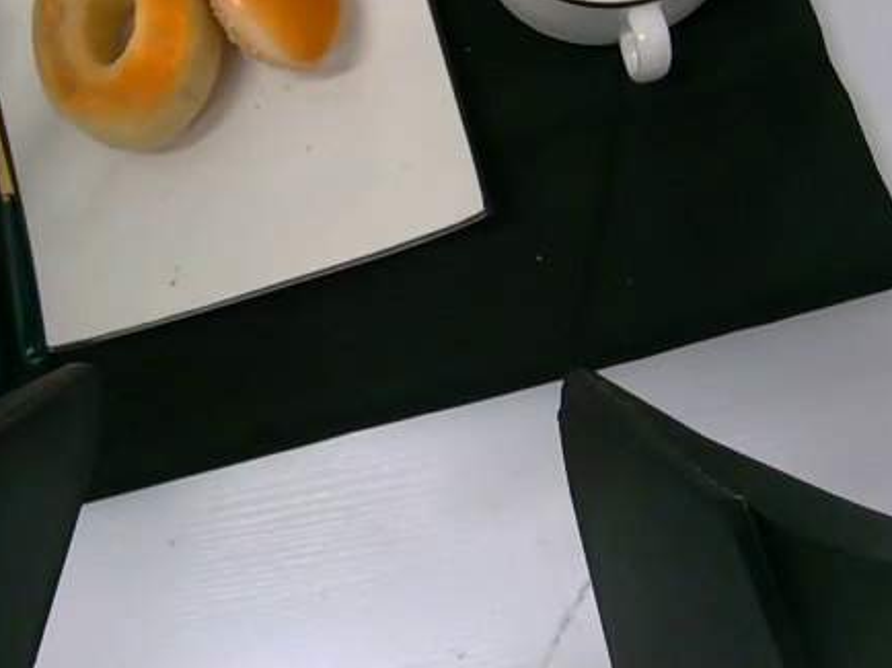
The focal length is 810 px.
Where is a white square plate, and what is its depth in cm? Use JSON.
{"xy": [305, 175], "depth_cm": 35.9}
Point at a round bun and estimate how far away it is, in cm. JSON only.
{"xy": [126, 33], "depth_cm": 36.2}
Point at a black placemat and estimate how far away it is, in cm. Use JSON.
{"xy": [697, 206], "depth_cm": 32.6}
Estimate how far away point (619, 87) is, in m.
0.34
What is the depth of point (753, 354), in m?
0.33
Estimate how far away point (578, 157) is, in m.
0.34
